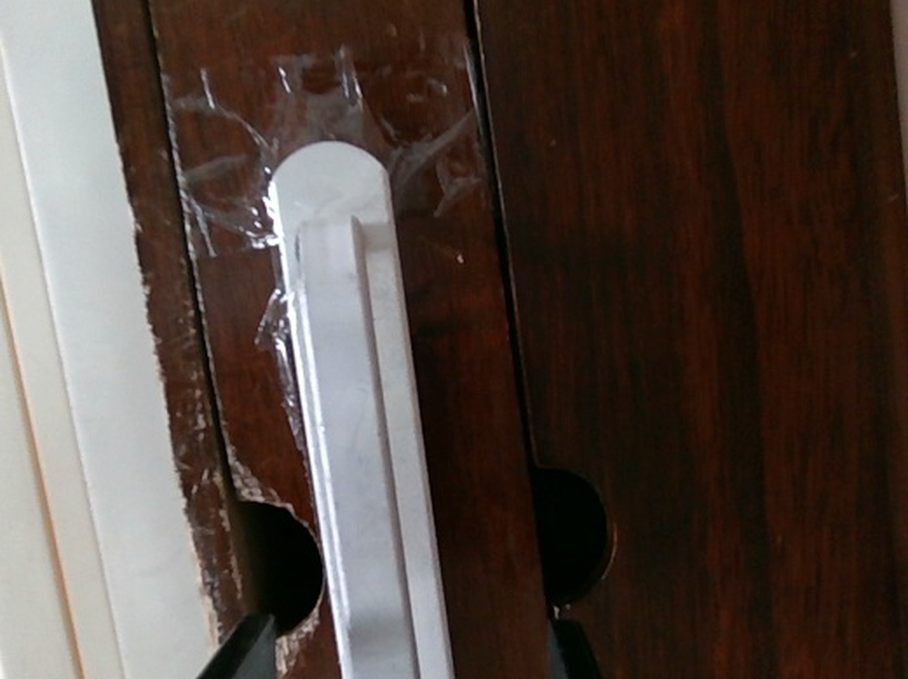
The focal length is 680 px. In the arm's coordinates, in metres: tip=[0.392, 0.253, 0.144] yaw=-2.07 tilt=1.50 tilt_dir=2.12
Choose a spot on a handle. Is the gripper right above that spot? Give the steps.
Handle: at (359, 488)
Going straight down, the gripper lands at: (401, 610)
Error right in the picture ~ -0.029 m
Error up in the picture ~ 0.011 m
Picture right, in the arm's axes = (cos(yaw), sin(yaw)) = (cos(-2.07), sin(-2.07)) = (-0.479, -0.878)
Picture up, in the arm's axes = (-sin(yaw), cos(yaw)) = (0.878, -0.479)
Move = error right * picture right + error up * picture up = -0.029 * (-0.479, -0.878) + 0.011 * (0.878, -0.479) = (0.024, 0.020) m
Target = tip + move = (0.392, 0.253) + (0.024, 0.020) = (0.416, 0.273) m
Length of the move = sqrt(0.024**2 + 0.020**2) = 0.031 m
Lined up (within 0.02 m)? 0.031 >= 0.02, so no
